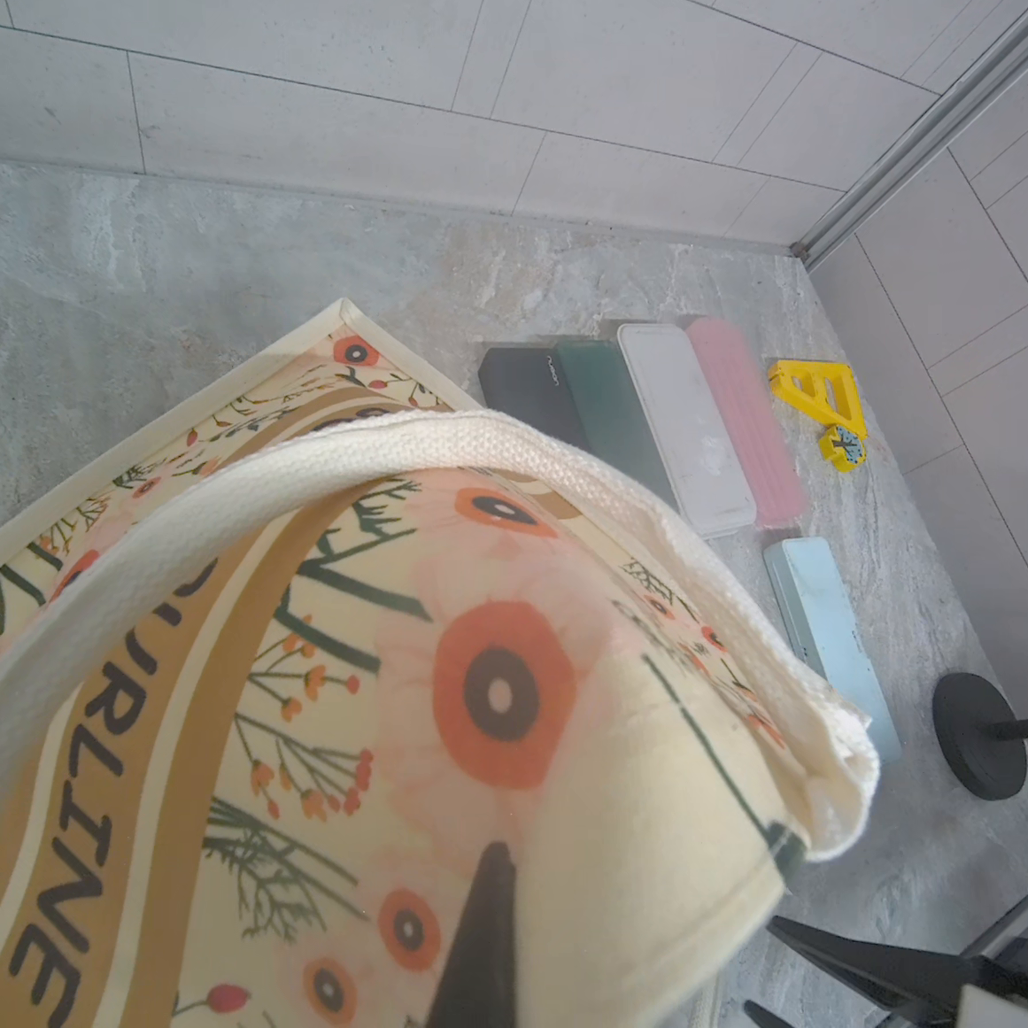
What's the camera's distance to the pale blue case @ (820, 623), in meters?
Roughly 0.56 meters from the viewpoint.
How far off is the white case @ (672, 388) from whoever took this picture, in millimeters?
Approximately 561 millimeters.
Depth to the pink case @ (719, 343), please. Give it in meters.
I'd estimate 0.62 meters.
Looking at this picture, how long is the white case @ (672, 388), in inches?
Somewhere around 8 inches.
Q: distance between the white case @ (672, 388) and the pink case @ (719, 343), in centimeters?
Best guess: 10 centimeters.
